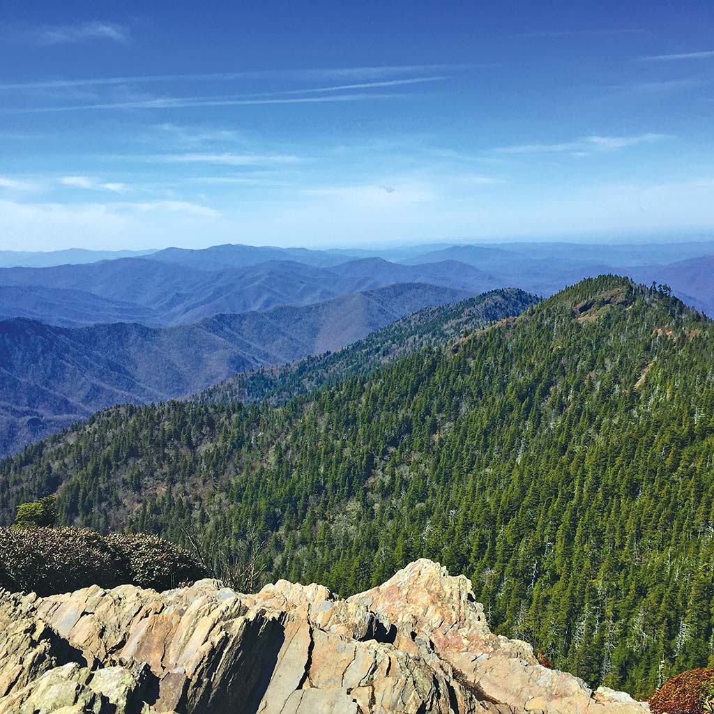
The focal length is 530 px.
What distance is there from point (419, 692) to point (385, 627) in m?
10.4

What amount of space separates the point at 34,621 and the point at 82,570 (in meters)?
31.2

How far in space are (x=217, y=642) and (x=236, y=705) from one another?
144 inches

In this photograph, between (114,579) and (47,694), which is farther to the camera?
(114,579)

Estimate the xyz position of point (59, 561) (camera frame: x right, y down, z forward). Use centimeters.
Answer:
(-3198, 2201, 5666)

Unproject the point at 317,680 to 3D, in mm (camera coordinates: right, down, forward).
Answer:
(-2561, 21054, 34250)

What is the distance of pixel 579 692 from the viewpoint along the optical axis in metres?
42.1

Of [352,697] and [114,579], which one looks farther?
[114,579]

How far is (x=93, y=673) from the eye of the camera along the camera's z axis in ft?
85.8

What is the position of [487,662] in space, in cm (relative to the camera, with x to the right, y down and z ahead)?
(1192, 2787, 4803)

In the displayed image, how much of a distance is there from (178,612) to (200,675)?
748cm

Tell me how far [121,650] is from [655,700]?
54893mm

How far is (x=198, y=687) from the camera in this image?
31.0 m

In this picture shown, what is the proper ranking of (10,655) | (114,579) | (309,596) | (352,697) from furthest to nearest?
(114,579)
(309,596)
(352,697)
(10,655)

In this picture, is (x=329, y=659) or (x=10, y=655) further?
(x=329, y=659)

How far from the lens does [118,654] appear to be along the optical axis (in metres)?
35.4

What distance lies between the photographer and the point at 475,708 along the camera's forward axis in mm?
36125

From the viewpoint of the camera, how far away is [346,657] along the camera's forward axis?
35875 mm

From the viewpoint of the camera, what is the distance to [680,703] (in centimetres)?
5375

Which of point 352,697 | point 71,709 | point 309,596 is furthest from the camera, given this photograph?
point 309,596

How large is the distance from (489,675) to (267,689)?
2272 centimetres

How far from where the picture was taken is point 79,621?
38344 millimetres

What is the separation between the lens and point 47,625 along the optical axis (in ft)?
103
